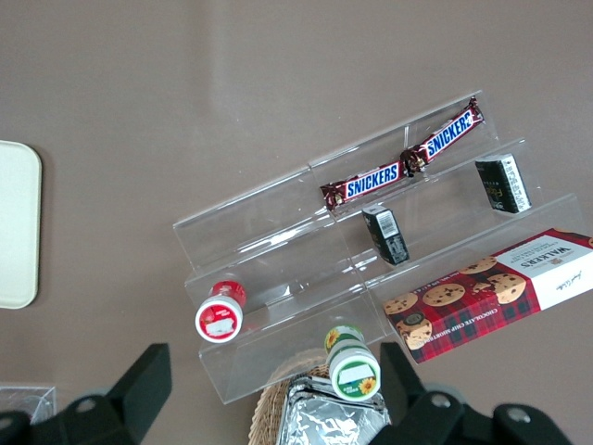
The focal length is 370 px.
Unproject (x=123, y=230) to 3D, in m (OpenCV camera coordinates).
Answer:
(-0.273, 0.016, 0.564)

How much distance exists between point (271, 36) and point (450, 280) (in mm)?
416

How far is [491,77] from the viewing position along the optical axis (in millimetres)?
568

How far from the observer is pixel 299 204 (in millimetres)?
575

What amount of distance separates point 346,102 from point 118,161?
0.35 meters

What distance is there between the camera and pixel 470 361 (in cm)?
62.2

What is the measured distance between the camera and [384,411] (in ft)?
1.80

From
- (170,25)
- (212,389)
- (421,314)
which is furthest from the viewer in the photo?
(212,389)

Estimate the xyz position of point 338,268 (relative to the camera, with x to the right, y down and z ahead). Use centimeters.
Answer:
(5.8, 7.8, 58.9)

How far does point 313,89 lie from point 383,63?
0.11 m

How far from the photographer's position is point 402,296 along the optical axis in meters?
0.44

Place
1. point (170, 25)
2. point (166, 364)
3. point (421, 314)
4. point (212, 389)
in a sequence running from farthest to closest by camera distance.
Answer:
point (212, 389) → point (170, 25) → point (421, 314) → point (166, 364)

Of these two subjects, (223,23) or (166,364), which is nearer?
(166,364)

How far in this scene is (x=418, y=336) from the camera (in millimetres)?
365

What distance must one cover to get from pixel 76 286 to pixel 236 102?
1.229 ft

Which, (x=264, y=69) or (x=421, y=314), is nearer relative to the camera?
(x=421, y=314)

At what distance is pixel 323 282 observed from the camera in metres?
0.59

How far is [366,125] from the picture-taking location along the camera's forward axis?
1.856 ft

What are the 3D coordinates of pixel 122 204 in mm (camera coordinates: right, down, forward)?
(-271, -23, 558)

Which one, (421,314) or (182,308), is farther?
(182,308)

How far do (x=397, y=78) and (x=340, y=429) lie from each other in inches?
20.79

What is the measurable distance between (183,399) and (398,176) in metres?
0.50

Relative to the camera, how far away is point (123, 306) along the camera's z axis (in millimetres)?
580
